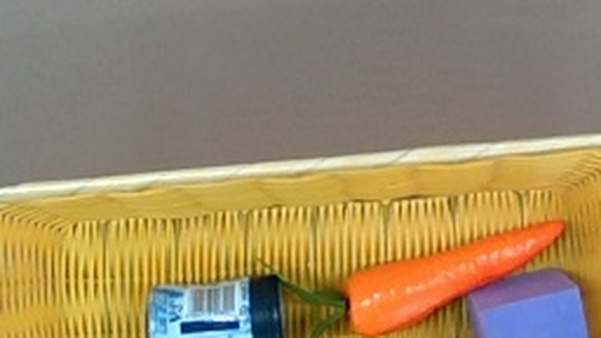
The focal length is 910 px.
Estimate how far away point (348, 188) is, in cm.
53.4
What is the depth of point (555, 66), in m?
0.560
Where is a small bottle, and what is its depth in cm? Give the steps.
Pixel: (228, 318)
Opposite edges: (147, 324), (281, 314)
Apparent span = sqrt((281 - 147)^2 + (324 - 314)^2) = 134 px
True span: about 7.8 cm
Depth = focal length * true span / apparent span = 910 * 7.8 / 134 = 53.0 cm
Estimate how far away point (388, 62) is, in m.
0.557
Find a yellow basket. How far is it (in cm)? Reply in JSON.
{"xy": [62, 259], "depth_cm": 56.5}
